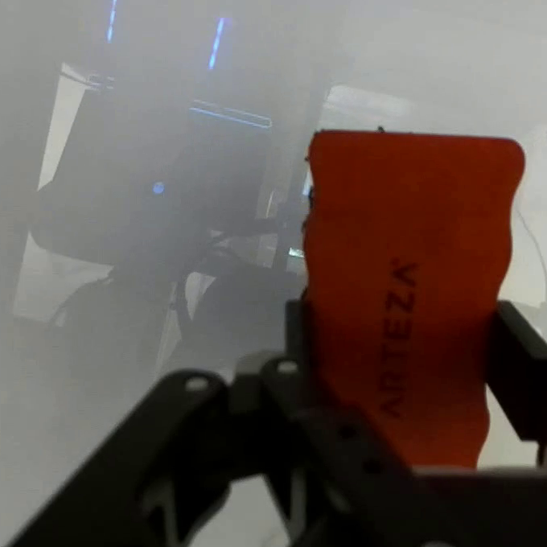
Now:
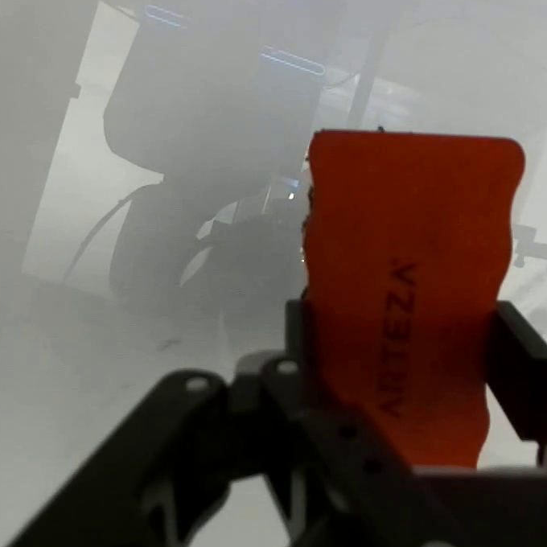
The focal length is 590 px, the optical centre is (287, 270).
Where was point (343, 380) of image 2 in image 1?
moved
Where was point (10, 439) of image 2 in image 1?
out of view
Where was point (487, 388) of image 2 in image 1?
on the gripper
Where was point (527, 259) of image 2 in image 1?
hidden
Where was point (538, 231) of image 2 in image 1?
hidden
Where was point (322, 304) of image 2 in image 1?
on the gripper
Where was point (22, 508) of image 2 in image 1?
out of view
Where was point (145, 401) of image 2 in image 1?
on the gripper
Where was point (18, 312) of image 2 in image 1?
out of view
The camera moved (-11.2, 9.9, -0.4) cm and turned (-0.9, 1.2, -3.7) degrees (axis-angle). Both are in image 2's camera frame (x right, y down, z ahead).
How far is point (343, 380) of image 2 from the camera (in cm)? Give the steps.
In image 1: it moved, so can't triangulate
Depth ≈ 15.7 cm
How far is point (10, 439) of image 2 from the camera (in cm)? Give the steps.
In image 1: out of view, so can't triangulate
Depth ≈ 28.4 cm
